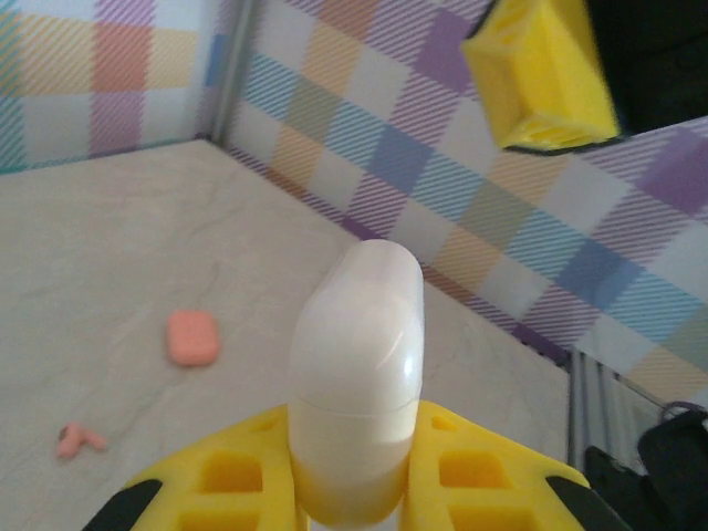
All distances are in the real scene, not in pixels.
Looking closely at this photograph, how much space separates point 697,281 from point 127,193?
778 millimetres

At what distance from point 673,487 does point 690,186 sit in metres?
0.395

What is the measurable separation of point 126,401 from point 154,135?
1.646 ft

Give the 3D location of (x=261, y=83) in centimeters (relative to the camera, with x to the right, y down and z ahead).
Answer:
(-15.1, -32.2, 76.0)

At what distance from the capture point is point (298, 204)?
0.714 metres

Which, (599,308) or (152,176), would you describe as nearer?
(152,176)

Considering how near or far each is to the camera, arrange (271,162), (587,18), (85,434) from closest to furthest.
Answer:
(587,18), (85,434), (271,162)

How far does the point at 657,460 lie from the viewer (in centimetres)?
37.5

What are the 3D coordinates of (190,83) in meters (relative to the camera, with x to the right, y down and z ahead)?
(-0.259, -0.303, 0.712)

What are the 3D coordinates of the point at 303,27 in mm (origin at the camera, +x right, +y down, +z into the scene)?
(-71, -386, 694)

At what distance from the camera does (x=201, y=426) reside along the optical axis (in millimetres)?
352

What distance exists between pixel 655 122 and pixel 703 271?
58.6cm

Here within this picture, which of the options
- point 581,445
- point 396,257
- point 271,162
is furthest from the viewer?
point 271,162

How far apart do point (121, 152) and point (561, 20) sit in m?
0.688

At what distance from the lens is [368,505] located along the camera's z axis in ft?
0.220

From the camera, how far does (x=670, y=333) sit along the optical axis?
2.071 feet

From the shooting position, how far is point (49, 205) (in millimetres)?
485

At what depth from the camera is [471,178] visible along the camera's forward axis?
67.1cm

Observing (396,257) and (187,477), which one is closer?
(187,477)

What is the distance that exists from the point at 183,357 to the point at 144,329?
0.055 meters

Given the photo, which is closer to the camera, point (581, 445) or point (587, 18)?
point (587, 18)

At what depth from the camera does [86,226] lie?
0.481m

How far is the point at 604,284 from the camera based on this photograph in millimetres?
645
